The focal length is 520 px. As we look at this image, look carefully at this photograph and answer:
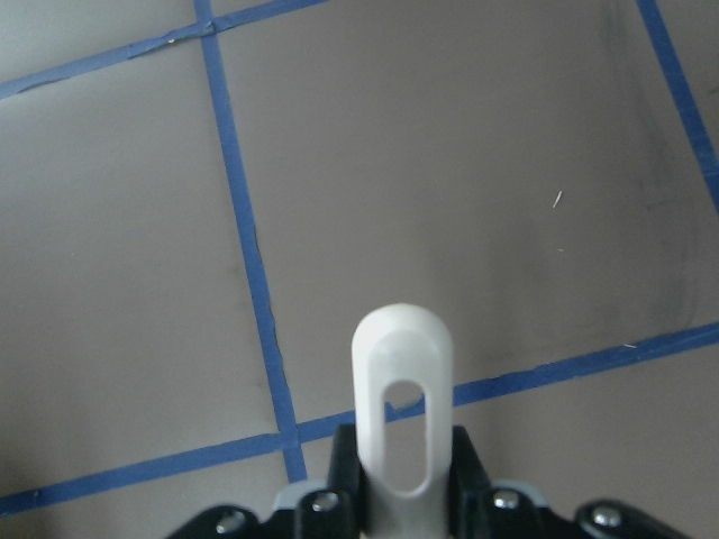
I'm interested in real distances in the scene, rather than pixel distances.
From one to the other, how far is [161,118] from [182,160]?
0.098 ft

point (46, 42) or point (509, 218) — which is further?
point (46, 42)

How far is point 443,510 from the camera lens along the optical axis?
0.14 m

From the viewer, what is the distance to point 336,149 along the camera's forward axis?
29.0cm

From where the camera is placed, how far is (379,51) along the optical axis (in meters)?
0.30

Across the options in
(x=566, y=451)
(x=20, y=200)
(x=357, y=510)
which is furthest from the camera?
(x=20, y=200)

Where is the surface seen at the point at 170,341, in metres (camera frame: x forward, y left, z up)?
(0.284, 0.104, -0.038)

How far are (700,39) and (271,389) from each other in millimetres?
295

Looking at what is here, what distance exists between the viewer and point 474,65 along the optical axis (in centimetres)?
28.9

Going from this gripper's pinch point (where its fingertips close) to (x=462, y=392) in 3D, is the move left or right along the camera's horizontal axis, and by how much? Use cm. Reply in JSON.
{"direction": "right", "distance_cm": 3.9}

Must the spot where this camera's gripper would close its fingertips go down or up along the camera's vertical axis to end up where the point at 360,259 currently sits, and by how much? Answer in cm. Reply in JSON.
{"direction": "up", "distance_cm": 6.4}

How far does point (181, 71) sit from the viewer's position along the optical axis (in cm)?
30.9

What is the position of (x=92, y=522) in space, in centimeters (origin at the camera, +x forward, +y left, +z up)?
(27.4, 14.2, -13.3)

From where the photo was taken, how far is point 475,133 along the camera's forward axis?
283mm

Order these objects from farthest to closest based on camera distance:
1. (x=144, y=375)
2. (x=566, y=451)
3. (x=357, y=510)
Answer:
(x=144, y=375), (x=566, y=451), (x=357, y=510)

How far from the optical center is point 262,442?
270mm

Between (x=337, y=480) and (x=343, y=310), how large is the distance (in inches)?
6.02

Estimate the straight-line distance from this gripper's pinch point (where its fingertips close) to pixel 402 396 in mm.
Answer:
106

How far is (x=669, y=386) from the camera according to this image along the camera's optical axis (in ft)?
0.83

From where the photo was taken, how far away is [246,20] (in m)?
0.31

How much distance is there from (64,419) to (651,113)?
0.36 m

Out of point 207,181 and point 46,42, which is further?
point 46,42

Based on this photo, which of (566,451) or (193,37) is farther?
(193,37)

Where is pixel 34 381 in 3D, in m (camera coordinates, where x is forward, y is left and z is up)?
(0.290, 0.182, -0.061)

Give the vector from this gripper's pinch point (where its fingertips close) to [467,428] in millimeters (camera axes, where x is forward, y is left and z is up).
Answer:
(101, -41, -21)

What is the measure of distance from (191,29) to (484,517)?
31.0cm

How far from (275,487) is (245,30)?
0.26 metres
